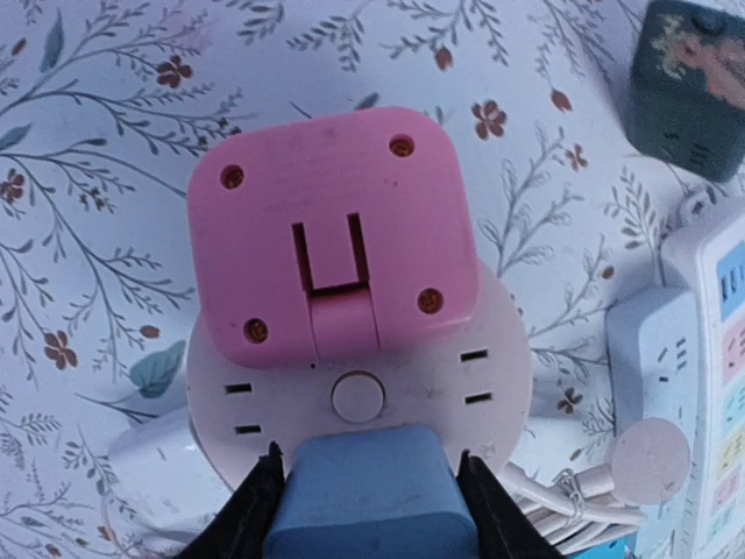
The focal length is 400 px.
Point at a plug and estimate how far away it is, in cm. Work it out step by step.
Pixel: (334, 245)
Edge pixels: (195, 262), (468, 215)
Span in pixels = √((468 - 195)² + (262 - 215)²) = 277 px
Actual span ≈ 6.3 cm
Depth = focal length × actual span / span in pixels = 400 × 6.3 / 277 = 9.1 cm
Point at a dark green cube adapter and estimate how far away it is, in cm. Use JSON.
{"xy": [687, 111], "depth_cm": 10.6}
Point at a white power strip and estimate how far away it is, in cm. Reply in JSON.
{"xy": [704, 253], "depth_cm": 14.0}
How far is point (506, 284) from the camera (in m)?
0.158
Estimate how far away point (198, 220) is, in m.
0.085
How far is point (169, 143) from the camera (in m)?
0.133
